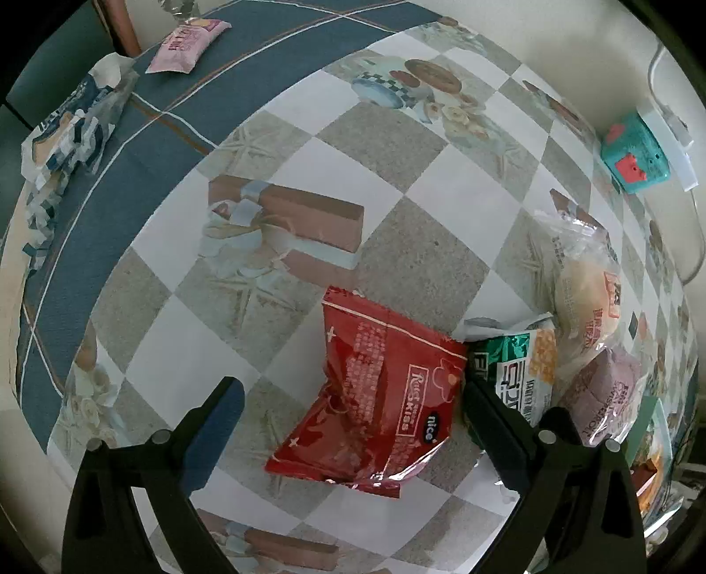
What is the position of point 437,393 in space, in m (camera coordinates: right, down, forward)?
(0.034, 0.036, 0.100)

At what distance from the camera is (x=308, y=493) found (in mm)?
119

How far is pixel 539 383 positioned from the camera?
112mm

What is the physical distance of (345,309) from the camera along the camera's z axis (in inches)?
3.98

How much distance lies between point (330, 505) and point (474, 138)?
0.26m

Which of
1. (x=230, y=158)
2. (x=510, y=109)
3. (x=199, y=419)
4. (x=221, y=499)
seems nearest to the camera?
(x=199, y=419)

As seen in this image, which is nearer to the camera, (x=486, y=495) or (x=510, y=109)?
(x=486, y=495)

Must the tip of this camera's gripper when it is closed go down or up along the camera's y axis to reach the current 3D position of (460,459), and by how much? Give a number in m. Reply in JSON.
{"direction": "down", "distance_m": 0.056}

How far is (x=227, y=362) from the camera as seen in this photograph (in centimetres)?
12.3

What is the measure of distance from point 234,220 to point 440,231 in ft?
0.37

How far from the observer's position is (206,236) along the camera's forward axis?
129 millimetres

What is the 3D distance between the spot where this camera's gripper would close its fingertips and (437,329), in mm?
50

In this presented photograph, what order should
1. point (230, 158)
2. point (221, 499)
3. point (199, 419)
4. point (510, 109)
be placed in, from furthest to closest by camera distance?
1. point (510, 109)
2. point (230, 158)
3. point (221, 499)
4. point (199, 419)

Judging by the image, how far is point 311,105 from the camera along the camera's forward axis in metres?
0.15

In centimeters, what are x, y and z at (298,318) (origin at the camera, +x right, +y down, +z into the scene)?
(-2.6, 0.7, 13.0)

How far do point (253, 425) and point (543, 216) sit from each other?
0.23m

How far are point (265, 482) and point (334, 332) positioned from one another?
3.77 inches

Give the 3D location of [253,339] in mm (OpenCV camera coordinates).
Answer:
(-48, 18, 126)

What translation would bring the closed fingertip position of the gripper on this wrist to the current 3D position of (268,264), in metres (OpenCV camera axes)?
(-0.042, -0.055, 0.001)

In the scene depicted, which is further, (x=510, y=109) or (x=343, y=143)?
(x=510, y=109)

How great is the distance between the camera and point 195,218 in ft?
0.42

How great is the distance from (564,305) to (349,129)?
0.575 ft

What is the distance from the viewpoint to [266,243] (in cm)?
13.2

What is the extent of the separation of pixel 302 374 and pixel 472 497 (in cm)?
13.5

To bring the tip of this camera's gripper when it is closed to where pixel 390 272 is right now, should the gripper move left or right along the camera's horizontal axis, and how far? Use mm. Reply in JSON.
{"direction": "right", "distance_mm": 20}

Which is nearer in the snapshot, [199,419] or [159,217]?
[199,419]

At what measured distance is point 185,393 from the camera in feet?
0.39
